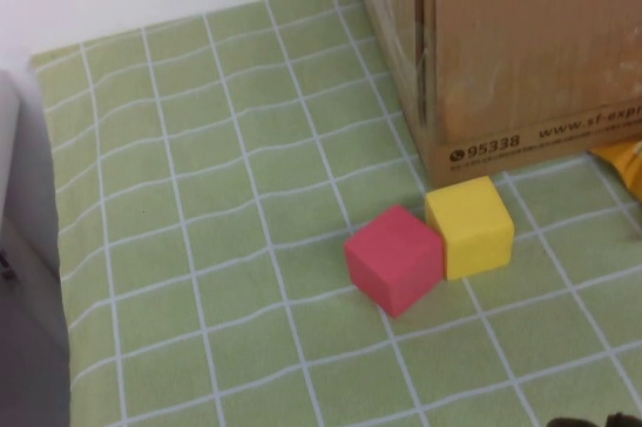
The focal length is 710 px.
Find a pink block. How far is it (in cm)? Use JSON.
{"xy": [394, 255], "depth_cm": 37.2}
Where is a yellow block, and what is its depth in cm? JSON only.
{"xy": [467, 211], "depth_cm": 38.1}
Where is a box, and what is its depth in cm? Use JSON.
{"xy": [509, 85], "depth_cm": 37.4}
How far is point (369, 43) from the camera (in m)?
0.540
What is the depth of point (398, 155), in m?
0.467
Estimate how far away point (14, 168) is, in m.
0.665
